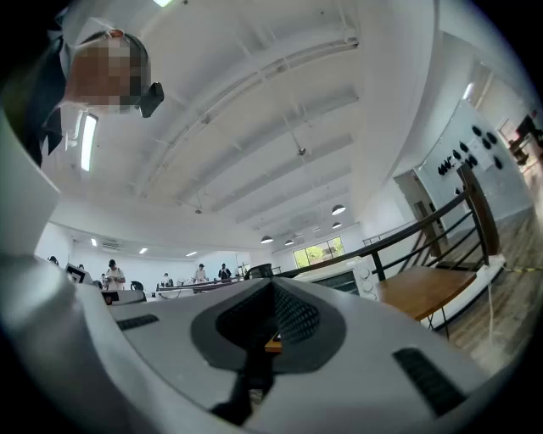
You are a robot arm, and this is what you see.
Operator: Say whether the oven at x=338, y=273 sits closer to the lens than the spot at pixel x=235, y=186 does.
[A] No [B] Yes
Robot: [B] Yes
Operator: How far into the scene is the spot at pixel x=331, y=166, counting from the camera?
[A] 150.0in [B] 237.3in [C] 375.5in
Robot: [A] 150.0in
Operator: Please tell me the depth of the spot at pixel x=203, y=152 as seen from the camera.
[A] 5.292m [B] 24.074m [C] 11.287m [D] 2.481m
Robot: [D] 2.481m
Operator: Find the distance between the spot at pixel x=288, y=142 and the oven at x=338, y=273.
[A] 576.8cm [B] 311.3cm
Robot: [B] 311.3cm
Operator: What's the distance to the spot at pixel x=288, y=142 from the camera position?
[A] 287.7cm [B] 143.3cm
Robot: [A] 287.7cm
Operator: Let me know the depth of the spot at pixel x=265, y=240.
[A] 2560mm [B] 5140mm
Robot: [B] 5140mm
